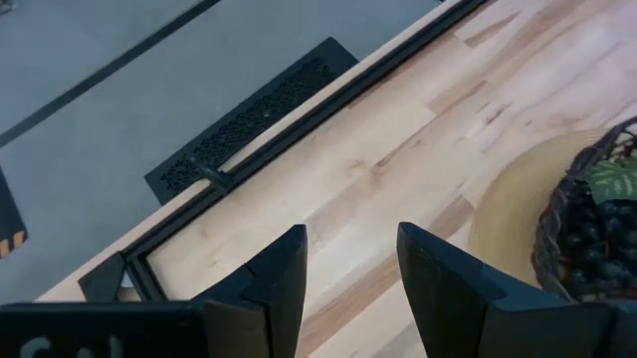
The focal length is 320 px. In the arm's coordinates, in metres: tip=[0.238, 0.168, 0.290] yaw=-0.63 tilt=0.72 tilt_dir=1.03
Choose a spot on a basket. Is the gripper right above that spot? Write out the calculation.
Basket: pixel (597, 219)
Spot straight below the gripper: (351, 286)
Offset right in the picture ≈ 0.255 m
Offset up in the picture ≈ 0.058 m
Picture right, in the arm's axes = (cos(yaw), sin(yaw)) = (cos(-0.63), sin(-0.63)) = (0.808, -0.589)
Picture up, in the arm's axes = (-sin(yaw), cos(yaw)) = (0.589, 0.808)
Move = offset right × picture right + offset up × picture up = 0.255 × (0.808, -0.589) + 0.058 × (0.589, 0.808) = (0.240, -0.103) m
Target = tip + move = (0.238, 0.168) + (0.240, -0.103) = (0.478, 0.065) m
Length of the move = √(0.240² + (-0.103)²) = 0.261 m
Lined up (within 0.02 m)? 0.261 ≥ 0.02, so no
